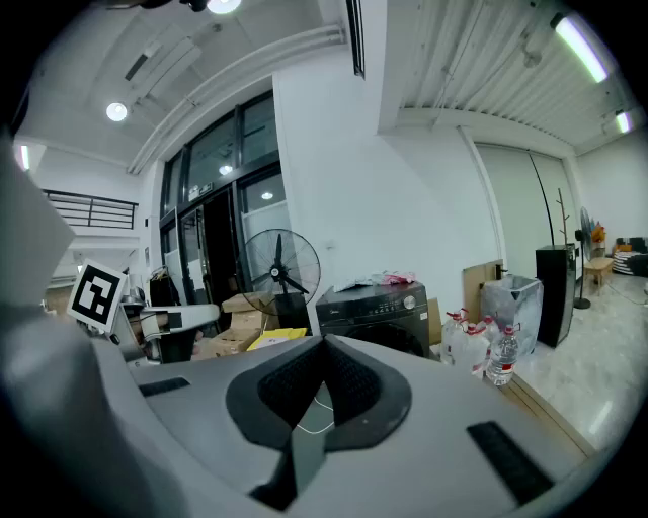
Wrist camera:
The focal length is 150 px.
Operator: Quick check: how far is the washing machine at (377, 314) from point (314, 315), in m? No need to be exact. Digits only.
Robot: 0.9
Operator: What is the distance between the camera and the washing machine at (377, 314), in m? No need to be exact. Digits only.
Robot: 0.7
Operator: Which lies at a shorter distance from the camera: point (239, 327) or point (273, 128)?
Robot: point (239, 327)
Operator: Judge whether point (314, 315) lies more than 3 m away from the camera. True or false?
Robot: False
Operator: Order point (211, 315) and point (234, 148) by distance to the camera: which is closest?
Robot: point (211, 315)
